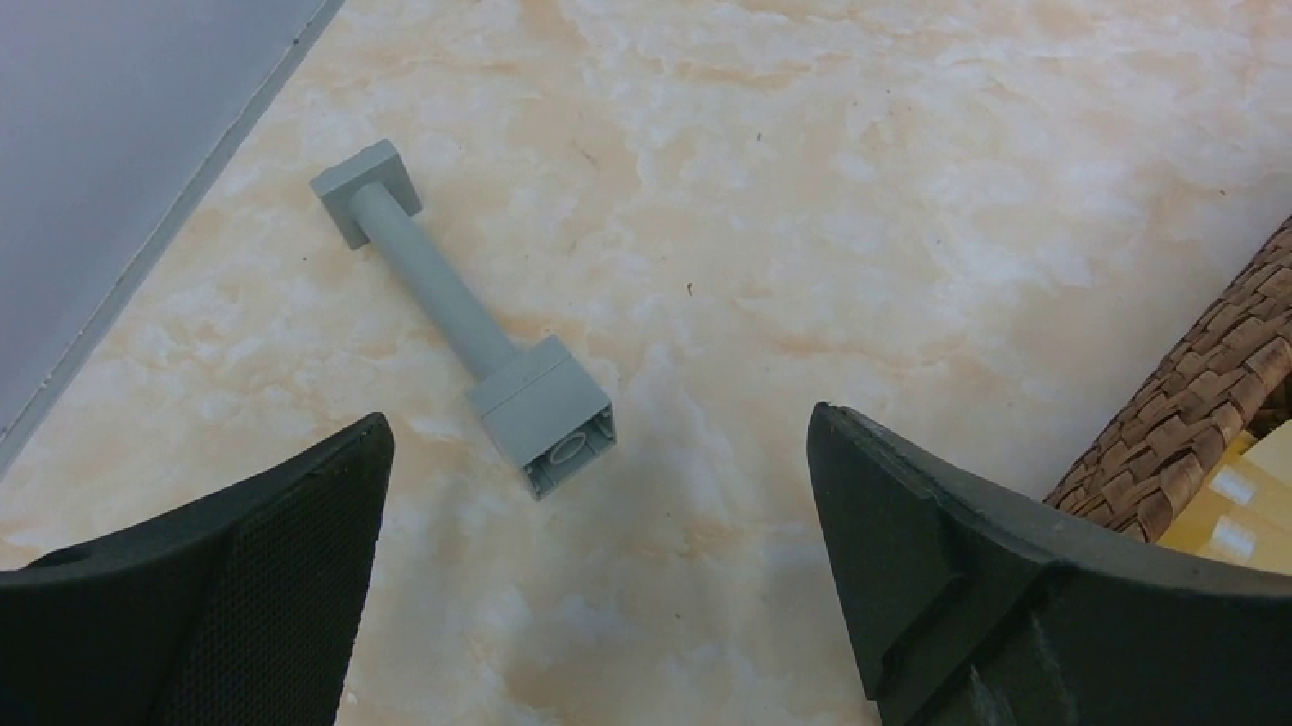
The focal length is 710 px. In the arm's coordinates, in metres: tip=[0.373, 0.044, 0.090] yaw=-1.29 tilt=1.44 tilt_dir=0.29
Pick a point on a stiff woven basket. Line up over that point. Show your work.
Stiff woven basket: pixel (1130, 484)
Going straight down, the gripper lands at: (622, 530)
Gap right in the picture ~ 0.108 m
Gap up in the picture ~ -0.011 m (as if seen from straight overhead; perspective puts the point's pixel above the landing spot)
Picture right, in the arm's axes = (cos(yaw), sin(yaw)) = (cos(-1.29), sin(-1.29)) = (0.277, -0.961)
Picture up, in the arm's axes = (-sin(yaw), cos(yaw)) = (0.961, 0.277)
Move = gap right * picture right + gap up * picture up = 0.108 * (0.277, -0.961) + (-0.011) * (0.961, 0.277) = (0.019, -0.107) m
New position = tip + move = (0.373, 0.044) + (0.019, -0.107) = (0.392, -0.063) m
Distance to move = sqrt(0.019**2 + (-0.107)**2) = 0.109 m
Lined up already (within 0.02 m)? 0.109 >= 0.02, so no
